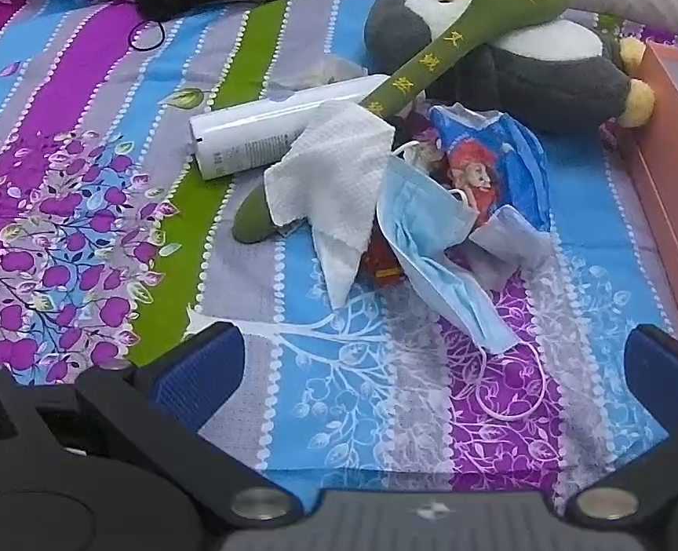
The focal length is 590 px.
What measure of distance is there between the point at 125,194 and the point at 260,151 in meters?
0.130

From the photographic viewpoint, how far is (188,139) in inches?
22.03

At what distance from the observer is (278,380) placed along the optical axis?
39.9 cm

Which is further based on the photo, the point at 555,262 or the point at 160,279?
the point at 555,262

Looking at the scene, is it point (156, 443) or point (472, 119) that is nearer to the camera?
point (156, 443)

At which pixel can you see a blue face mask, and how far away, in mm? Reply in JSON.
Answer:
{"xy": [437, 249], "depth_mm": 458}

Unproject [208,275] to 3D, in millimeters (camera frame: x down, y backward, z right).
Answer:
(1, -446, -101)

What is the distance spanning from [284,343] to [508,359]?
15.8cm

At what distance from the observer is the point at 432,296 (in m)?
0.401

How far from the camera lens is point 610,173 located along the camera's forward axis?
0.567 m

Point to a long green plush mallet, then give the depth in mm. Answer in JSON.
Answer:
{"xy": [477, 21], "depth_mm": 534}

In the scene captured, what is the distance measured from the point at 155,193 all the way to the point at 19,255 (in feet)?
0.453

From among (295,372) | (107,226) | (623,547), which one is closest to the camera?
(623,547)

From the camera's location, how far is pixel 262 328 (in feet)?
1.380

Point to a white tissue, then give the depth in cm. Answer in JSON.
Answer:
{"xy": [330, 178], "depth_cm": 44.5}

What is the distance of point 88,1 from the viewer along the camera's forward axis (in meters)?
0.742

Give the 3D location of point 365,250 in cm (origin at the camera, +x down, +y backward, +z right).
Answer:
(-1.8, -43.5, 1.9)

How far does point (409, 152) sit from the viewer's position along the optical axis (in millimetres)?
480

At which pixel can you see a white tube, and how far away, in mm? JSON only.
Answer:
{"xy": [249, 138], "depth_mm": 513}

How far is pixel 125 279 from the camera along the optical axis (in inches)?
16.81

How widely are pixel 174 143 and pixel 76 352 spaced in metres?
0.248

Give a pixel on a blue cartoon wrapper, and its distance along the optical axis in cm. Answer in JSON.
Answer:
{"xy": [492, 163], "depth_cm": 47.2}
